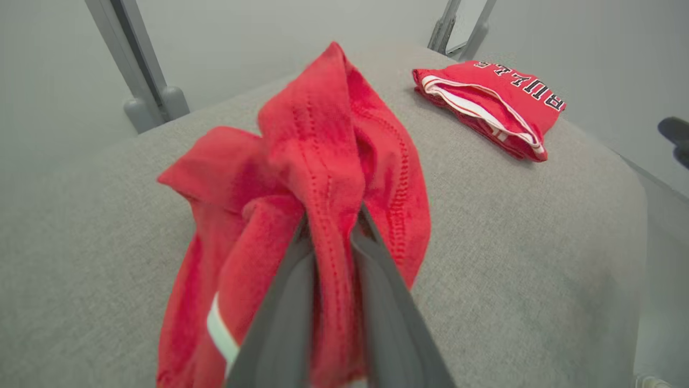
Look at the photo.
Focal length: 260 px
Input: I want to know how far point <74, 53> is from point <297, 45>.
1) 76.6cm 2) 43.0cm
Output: 2) 43.0cm
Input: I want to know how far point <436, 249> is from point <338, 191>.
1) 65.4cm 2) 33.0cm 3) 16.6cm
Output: 3) 16.6cm
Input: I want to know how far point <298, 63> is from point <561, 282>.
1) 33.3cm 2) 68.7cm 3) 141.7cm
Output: 2) 68.7cm
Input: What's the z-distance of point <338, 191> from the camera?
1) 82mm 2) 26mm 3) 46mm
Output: 1) 82mm
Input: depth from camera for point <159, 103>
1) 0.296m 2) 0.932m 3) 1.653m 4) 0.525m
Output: 4) 0.525m
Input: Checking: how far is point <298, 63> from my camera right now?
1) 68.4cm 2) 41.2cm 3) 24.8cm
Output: 1) 68.4cm
